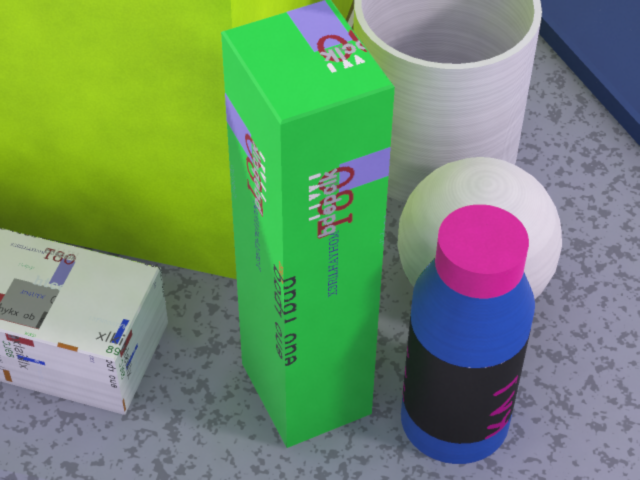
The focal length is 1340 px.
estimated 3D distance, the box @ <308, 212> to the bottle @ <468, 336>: 7.7 centimetres
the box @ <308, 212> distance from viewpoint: 41.4 centimetres
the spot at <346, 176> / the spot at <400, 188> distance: 18.3 centimetres
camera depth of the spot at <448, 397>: 47.8 centimetres
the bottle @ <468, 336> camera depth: 45.1 centimetres
